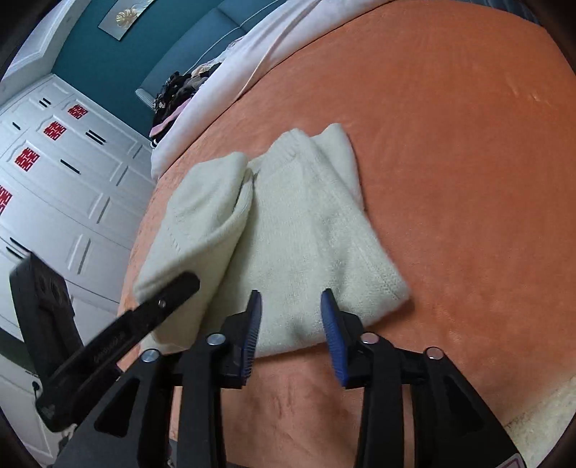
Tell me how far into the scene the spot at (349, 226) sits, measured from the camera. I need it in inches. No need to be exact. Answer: I'd estimate 6 inches.
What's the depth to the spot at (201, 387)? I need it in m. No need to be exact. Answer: 0.05 metres, roughly.
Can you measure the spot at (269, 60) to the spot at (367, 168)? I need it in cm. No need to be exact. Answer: approx 87 centimetres
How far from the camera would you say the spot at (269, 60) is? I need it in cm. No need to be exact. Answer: 70 centimetres or so.
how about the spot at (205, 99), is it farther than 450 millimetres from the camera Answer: Yep
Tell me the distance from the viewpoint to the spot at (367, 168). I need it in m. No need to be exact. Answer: About 0.20 metres from the camera.
